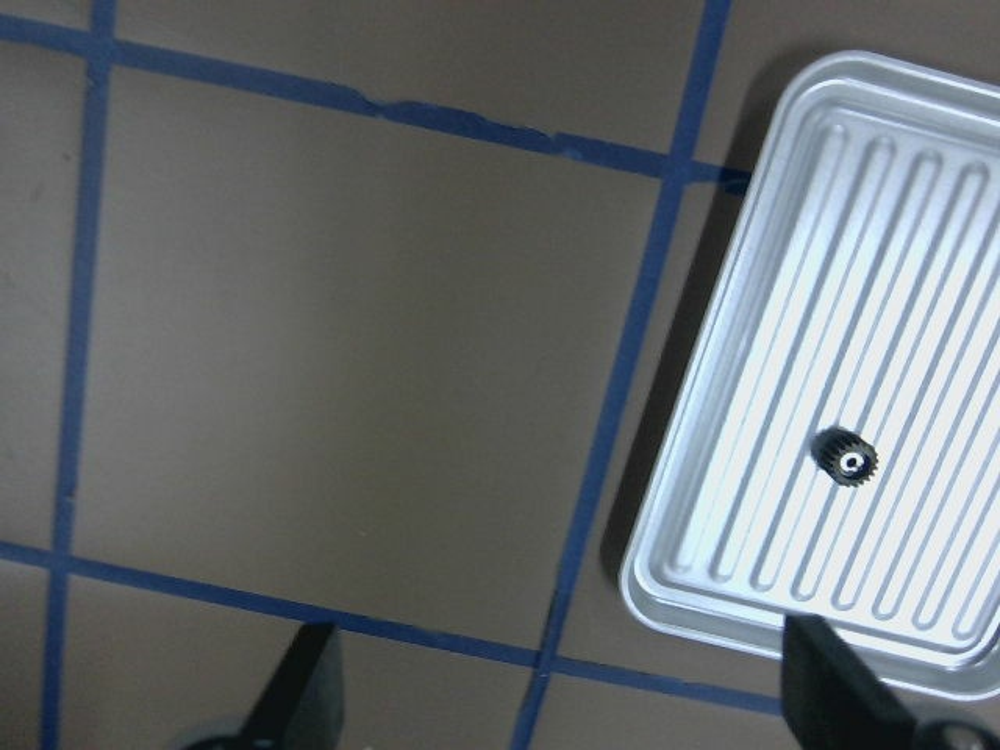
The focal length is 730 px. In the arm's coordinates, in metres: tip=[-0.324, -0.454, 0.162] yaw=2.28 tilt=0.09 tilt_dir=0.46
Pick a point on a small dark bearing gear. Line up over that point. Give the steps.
Small dark bearing gear: at (841, 453)
Where the gripper would land: (540, 431)
Error right in the image ≈ 0.128 m
Error up in the image ≈ -0.009 m
Image right, in the arm's axes = (cos(yaw), sin(yaw)) = (cos(2.28), sin(2.28)) = (-0.651, 0.759)
Image up, in the arm's axes = (-sin(yaw), cos(yaw)) = (-0.759, -0.651)
Move = error right × image right + error up × image up = 0.128 × (-0.651, 0.759) + (-0.009) × (-0.759, -0.651) = (-0.076, 0.103) m
New position = tip + move = (-0.324, -0.454) + (-0.076, 0.103) = (-0.400, -0.351) m
Length of the move = √((-0.076)² + 0.103²) = 0.128 m
Already lined up (within 0.02 m)? 0.128 ≥ 0.02, so no
